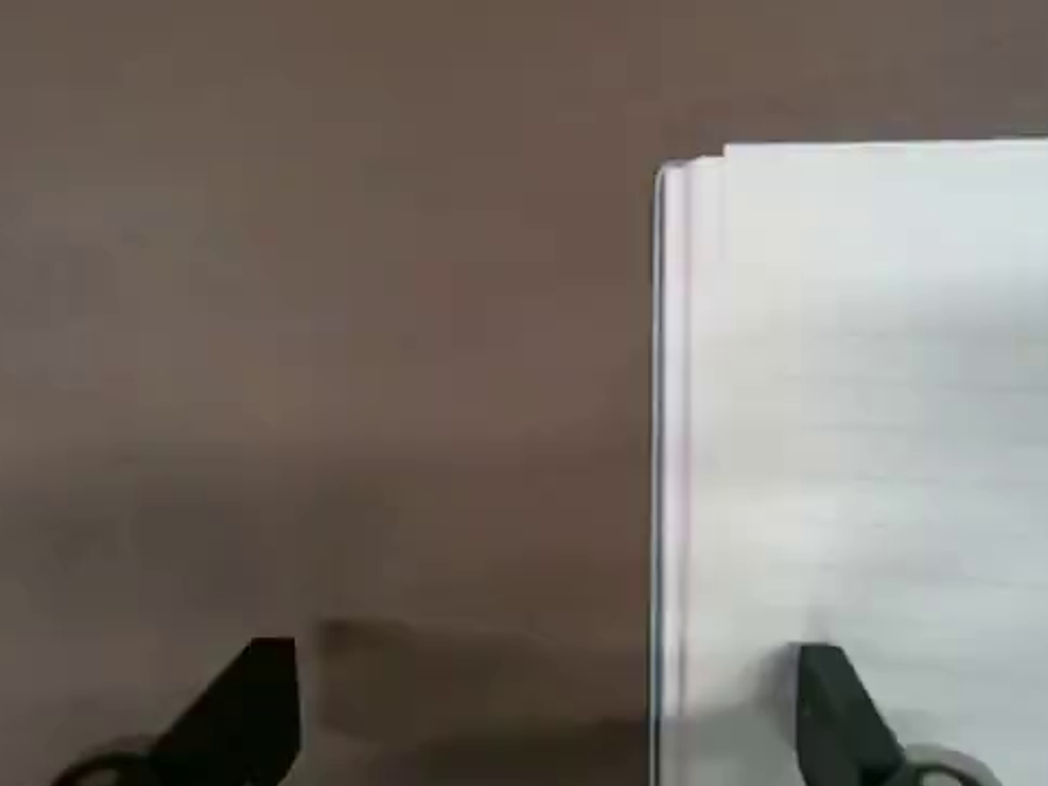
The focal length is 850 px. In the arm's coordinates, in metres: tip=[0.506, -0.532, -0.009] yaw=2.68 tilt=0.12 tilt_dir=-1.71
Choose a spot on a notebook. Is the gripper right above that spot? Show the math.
Notebook: pixel (972, 383)
Where the gripper would land: (550, 653)
Gap right in the picture ≈ 0.071 m
Gap up in the picture ≈ 0.050 m
Picture right, in the arm's axes = (cos(yaw), sin(yaw)) = (cos(2.68), sin(2.68)) = (-0.895, 0.445)
Picture up, in the arm's axes = (-sin(yaw), cos(yaw)) = (-0.445, -0.895)
Move = gap right × picture right + gap up × picture up = 0.071 × (-0.895, 0.445) + 0.050 × (-0.445, -0.895) = (-0.086, -0.013) m
Goal = tip + move = (0.506, -0.532) + (-0.086, -0.013) = (0.420, -0.545) m
Distance to move = √((-0.086)² + (-0.013)²) = 0.087 m
Lined up (within 0.02 m)? 0.087 ≥ 0.02, so no
